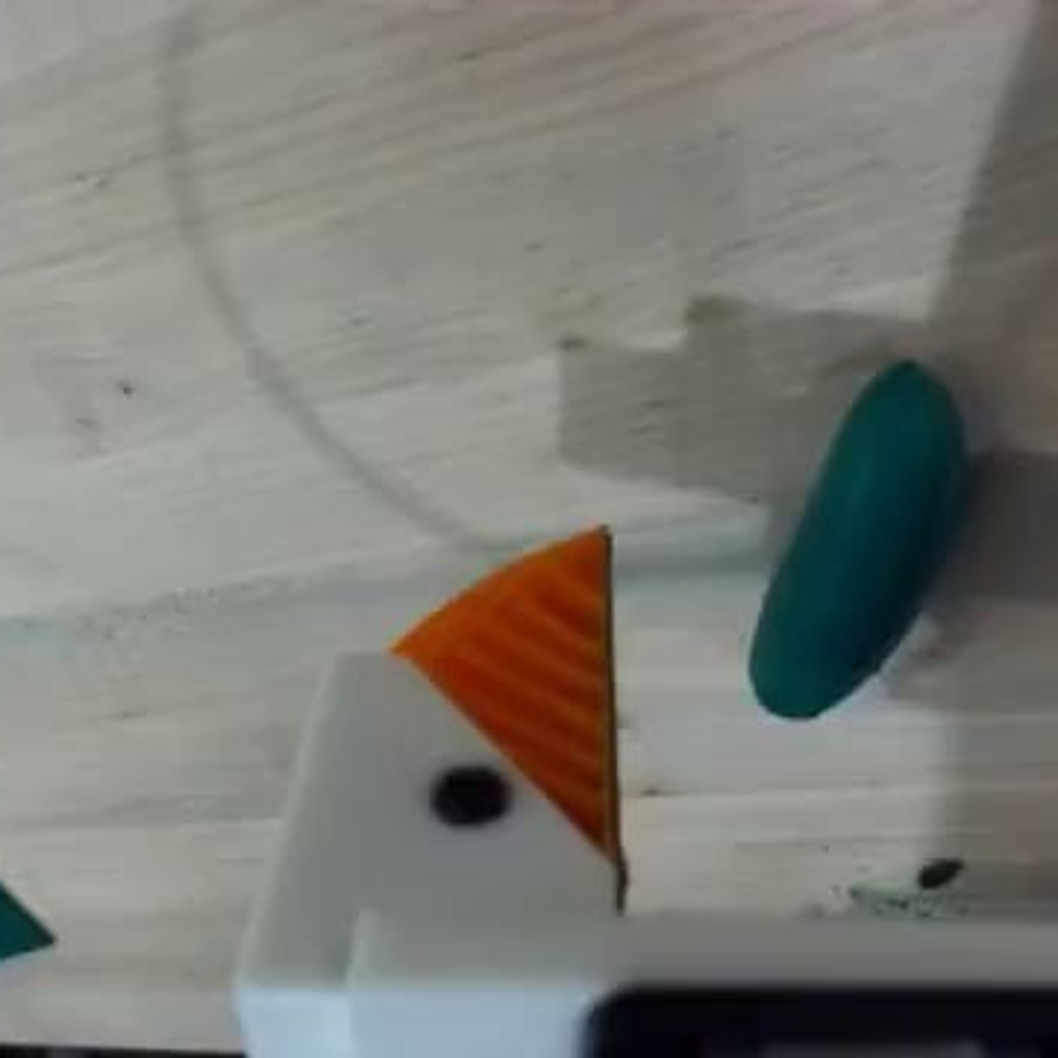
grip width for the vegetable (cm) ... 3
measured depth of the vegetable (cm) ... 21
